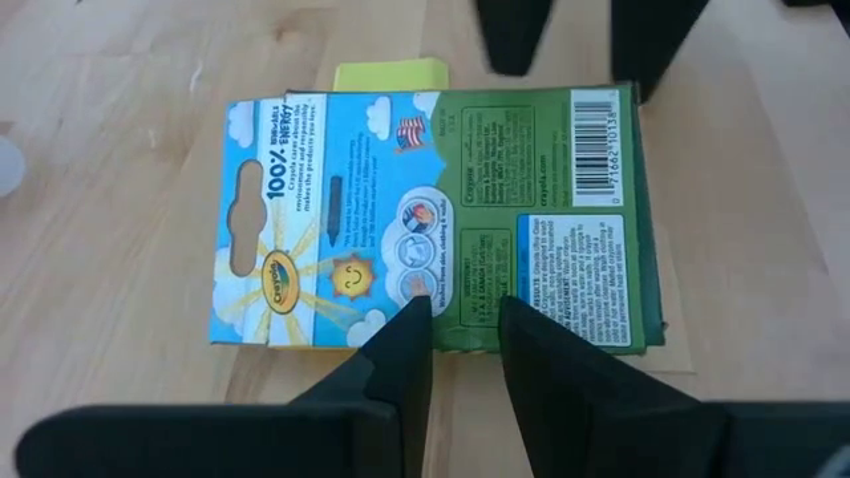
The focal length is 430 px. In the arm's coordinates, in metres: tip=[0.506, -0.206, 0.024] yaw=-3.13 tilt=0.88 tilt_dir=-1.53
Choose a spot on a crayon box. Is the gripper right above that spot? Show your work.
Crayon box: pixel (438, 218)
Going straight down, the gripper lands at: (468, 317)
Error right in the picture ≈ -0.007 m
Error up in the picture ≈ 0.024 m
Picture right, in the arm's axes = (cos(yaw), sin(yaw)) = (cos(-3.13), sin(-3.13)) = (-1.000, -0.012)
Picture up, in the arm's axes = (-sin(yaw), cos(yaw)) = (0.012, -1.000)
Move = error right · picture right + error up · picture up = -0.007 · (-1.000, -0.012) + 0.024 · (0.012, -1.000) = (0.007, -0.024) m
Target = tip + move = (0.506, -0.206) + (0.007, -0.024) = (0.513, -0.230) m
Distance to move = √(0.007² + (-0.024)²) = 0.025 m
Lined up (within 0.02 m)? 0.025 ≥ 0.02, so no
